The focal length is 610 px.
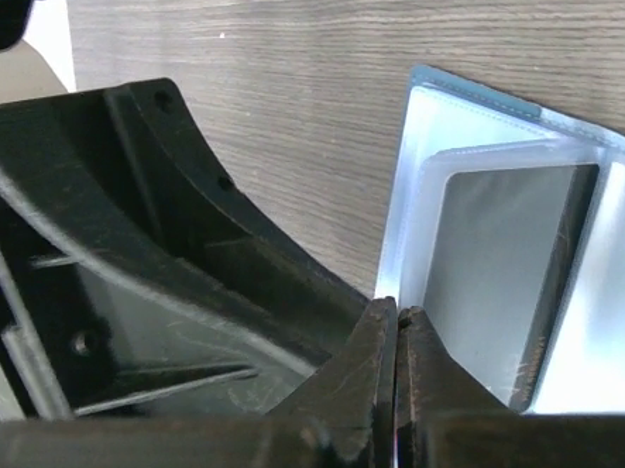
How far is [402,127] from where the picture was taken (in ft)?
0.751

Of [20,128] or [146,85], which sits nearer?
[20,128]

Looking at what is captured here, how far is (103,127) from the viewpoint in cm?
17.5

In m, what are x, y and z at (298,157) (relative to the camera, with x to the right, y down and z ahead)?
(-0.005, -0.036, 0.292)

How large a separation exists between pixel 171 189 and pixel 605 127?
0.123 metres

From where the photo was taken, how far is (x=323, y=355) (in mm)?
144

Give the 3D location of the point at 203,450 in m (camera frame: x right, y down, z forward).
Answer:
(-0.006, 0.012, 0.034)

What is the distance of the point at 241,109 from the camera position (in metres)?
0.328

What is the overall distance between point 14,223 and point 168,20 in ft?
0.862

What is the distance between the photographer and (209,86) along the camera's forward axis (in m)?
0.354

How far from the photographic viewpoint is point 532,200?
15.2 cm

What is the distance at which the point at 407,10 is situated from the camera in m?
0.217

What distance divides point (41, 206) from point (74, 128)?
0.029 m

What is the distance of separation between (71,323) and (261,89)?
0.182 m

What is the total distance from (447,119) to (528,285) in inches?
2.80

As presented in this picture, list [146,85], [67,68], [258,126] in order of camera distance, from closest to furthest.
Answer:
[146,85], [258,126], [67,68]

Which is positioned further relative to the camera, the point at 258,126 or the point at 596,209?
the point at 258,126

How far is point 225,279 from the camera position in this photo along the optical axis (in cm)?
17.3

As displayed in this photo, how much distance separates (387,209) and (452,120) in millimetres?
51

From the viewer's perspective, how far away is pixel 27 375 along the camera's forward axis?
154mm

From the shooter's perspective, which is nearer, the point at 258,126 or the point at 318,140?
the point at 318,140

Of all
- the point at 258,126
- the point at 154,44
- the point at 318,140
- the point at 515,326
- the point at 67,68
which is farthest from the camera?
the point at 67,68

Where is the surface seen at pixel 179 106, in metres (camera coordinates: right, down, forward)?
(-0.040, -0.040, 0.199)
